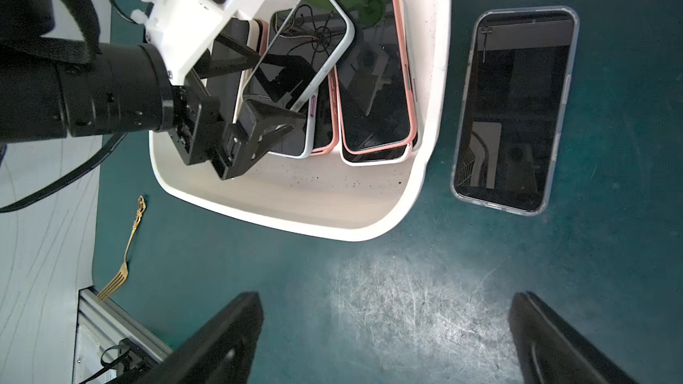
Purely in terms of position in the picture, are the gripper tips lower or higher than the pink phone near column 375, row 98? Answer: lower
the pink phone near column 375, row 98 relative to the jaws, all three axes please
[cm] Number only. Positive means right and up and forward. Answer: (-0.4, +2.4, +18.2)
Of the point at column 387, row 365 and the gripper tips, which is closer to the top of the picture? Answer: the gripper tips
